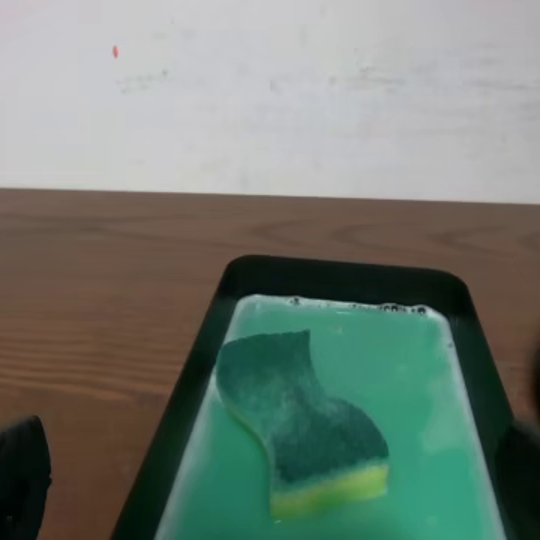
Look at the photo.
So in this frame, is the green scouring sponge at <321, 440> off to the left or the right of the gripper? Right.
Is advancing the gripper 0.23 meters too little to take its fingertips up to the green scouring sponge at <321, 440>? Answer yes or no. No.
